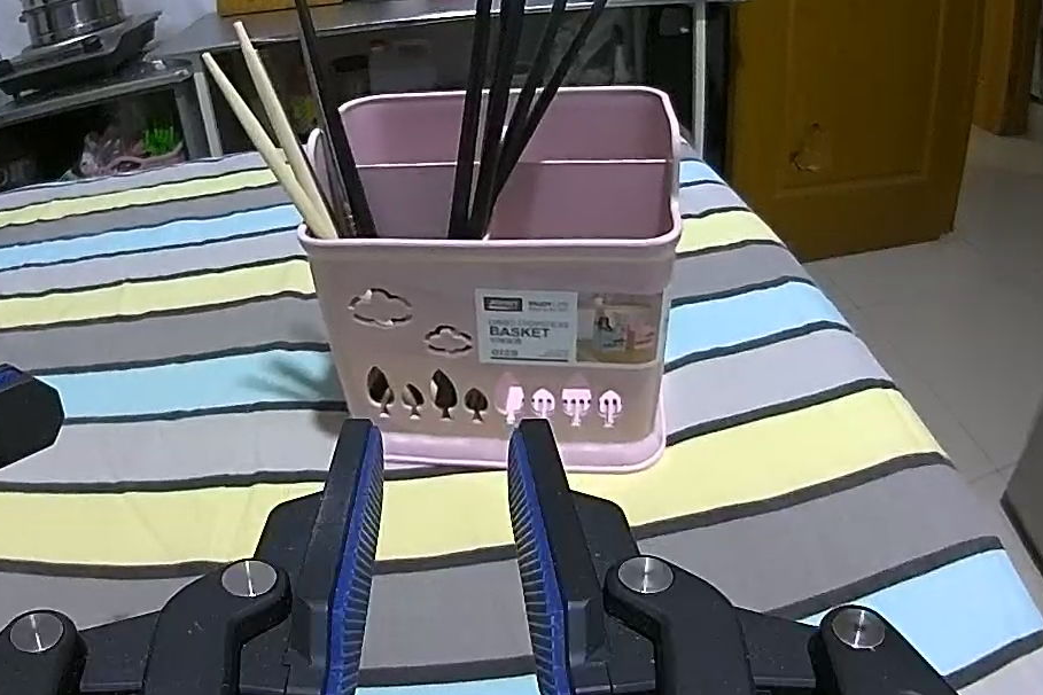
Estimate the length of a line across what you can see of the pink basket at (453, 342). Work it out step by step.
Real span ≈ 13.7 cm
Edges: (311, 268), (670, 280)
Apparent span = √((670 - 311)² + (280 - 268)²) = 359 px
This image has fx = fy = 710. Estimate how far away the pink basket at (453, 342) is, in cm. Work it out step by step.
Depth = focal length × real span / apparent span = 710 × 13.7 / 359 = 27.1 cm
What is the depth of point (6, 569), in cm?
25.7
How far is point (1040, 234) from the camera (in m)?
1.681
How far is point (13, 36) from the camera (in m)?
1.588
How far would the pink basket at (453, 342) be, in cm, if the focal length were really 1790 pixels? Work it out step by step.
Depth = focal length × real span / apparent span = 1790 × 13.7 / 359 = 68.3 cm
